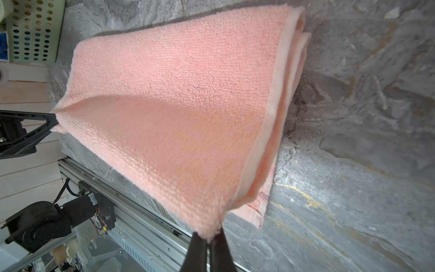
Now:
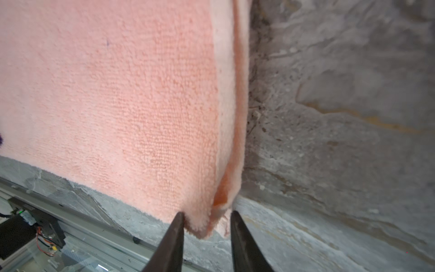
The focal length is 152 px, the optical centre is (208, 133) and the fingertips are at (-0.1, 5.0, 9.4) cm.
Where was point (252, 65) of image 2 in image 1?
[293, 122]
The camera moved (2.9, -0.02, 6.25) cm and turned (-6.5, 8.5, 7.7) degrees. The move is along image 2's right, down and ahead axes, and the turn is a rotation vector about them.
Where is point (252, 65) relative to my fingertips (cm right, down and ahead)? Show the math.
Match in image 1: (293, 122)
Lens distortion: small
Corrected for the turn = (293, 122) rotated by (6.5, -8.5, -7.7) degrees = (264, 96)
Shift in y = 96 - 65 = 31 px
Pixels from centre = 96 - 133 = -37 px
Depth = (focal length * move down - pixels from centre * move ahead) / shift = (152 * (-0.02) - (-37) * 6.25) / 31 = (-3.04 - (-231.25)) / 31 = 228.21 / 31 = 7.4 cm
Right of the camera: about 2.2 cm
Down from the camera: about -3.1 cm
From the fingertips = (right, down, depth) - fingertips = (2.2, -3.1, 7.4) - (-0.1, 5.0, 9.4) = (2.3, -8.1, -2.0) cm
Between the fingers? no
